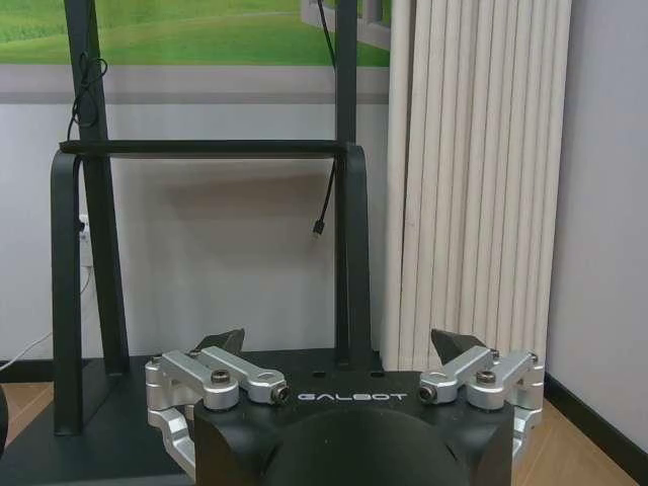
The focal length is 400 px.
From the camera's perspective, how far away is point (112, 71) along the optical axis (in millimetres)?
903

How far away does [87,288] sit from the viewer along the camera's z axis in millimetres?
986

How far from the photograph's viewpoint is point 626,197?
71.6 centimetres

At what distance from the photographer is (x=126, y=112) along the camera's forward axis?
0.922 meters

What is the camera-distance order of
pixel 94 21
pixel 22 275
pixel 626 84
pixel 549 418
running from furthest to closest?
pixel 22 275 → pixel 549 418 → pixel 94 21 → pixel 626 84

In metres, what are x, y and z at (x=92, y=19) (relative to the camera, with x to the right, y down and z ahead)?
(-0.441, -0.441, 0.766)

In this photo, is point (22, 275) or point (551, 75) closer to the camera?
point (551, 75)

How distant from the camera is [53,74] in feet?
2.942

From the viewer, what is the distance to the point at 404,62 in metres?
0.802

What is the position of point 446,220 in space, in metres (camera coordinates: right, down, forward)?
(0.272, -0.055, 0.852)

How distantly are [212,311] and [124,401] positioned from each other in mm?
295

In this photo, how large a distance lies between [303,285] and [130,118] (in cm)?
57.4

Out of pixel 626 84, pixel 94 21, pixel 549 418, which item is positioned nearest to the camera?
pixel 626 84

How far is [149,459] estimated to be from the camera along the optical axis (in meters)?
0.636

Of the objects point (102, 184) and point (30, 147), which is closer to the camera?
point (102, 184)

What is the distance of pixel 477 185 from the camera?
0.845 m

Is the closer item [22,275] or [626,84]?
[626,84]

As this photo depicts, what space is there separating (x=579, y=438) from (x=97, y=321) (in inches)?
44.80

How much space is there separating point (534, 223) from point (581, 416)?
423 millimetres

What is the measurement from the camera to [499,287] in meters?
0.881

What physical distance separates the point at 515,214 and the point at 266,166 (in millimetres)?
575

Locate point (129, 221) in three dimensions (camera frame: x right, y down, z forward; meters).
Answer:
(-0.465, -0.060, 0.967)

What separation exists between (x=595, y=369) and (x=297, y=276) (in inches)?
26.69
